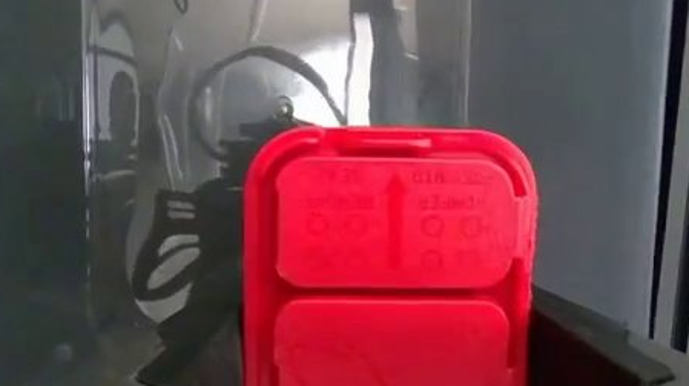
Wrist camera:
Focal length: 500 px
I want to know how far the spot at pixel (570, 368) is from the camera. The depth is 77mm.
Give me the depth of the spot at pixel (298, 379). 72mm.
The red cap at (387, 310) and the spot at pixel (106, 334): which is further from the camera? It's the spot at pixel (106, 334).
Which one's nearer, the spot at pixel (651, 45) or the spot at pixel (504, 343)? The spot at pixel (504, 343) is the nearer one.
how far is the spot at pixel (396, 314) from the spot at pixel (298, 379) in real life About 17mm.
